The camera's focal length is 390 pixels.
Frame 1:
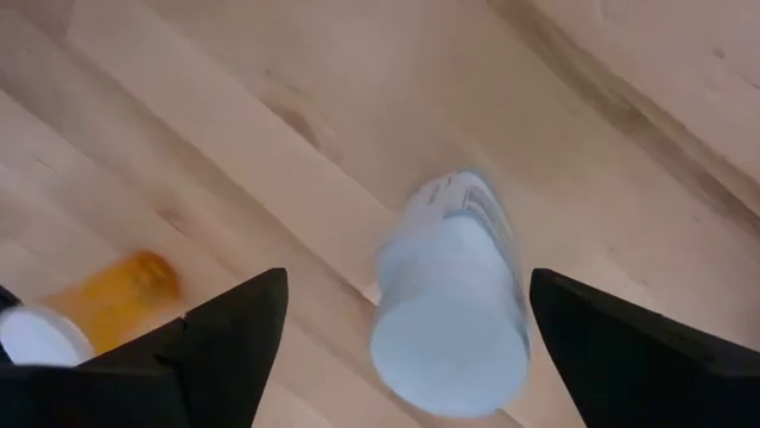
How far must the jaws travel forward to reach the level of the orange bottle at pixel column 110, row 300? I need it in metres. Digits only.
0.067
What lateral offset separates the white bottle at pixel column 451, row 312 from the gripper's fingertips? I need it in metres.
0.006 to the right
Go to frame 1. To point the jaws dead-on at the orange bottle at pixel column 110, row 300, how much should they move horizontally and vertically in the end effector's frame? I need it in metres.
0.144 to the left, 0.050 down
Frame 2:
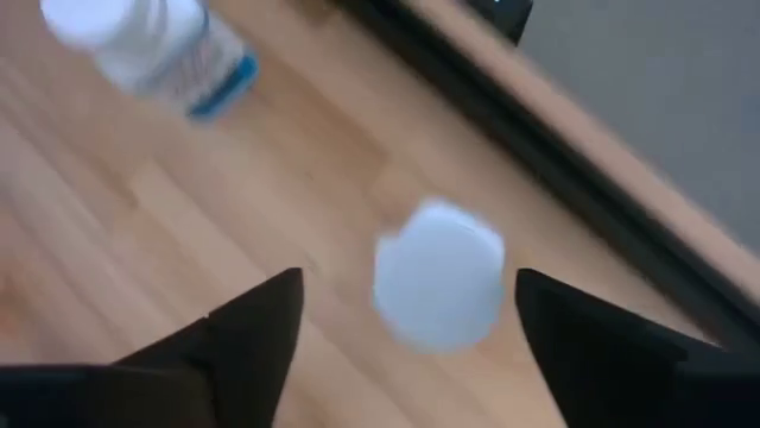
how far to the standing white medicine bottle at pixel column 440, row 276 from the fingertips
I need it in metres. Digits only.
0.011
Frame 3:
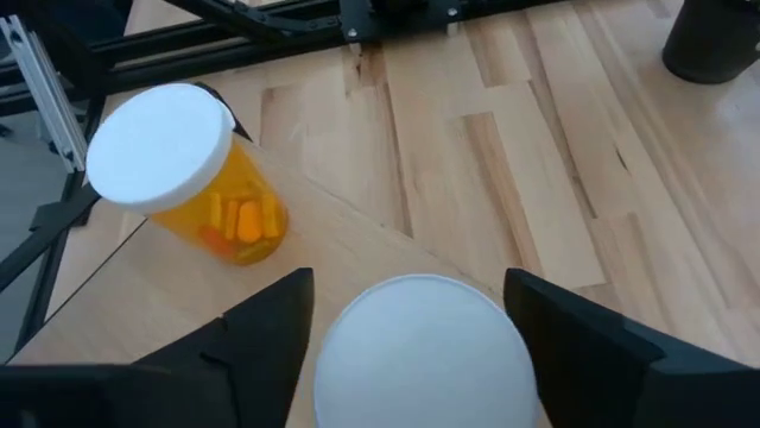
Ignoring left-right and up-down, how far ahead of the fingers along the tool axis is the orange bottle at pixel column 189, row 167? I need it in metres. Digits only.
0.014
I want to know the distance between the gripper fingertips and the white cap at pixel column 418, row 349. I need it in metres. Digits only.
0.033
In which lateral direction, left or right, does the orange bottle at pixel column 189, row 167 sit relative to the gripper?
left
